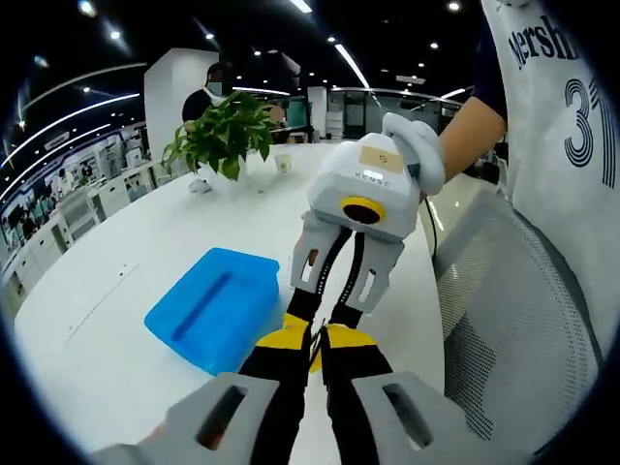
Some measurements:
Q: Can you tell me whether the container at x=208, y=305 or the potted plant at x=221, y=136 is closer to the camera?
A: The container is nearer.
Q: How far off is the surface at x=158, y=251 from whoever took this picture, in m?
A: It's 0.373 m away.
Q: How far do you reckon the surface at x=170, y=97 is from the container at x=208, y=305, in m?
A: 3.503 m
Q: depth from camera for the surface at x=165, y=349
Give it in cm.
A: Somewhere near 18.4 cm.
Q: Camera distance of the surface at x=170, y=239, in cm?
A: The depth is 41.3 cm.
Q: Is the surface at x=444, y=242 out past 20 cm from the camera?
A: yes
